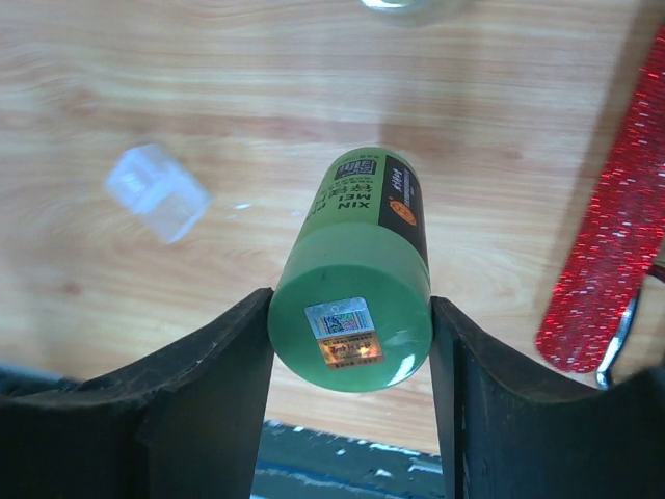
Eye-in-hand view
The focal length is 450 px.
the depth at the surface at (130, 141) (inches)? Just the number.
12.2
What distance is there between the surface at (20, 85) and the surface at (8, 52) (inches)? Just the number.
0.8
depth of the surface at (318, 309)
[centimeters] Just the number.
12.7
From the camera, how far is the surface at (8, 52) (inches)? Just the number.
12.0
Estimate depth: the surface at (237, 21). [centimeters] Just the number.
25.1
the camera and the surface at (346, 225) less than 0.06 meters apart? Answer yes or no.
No.
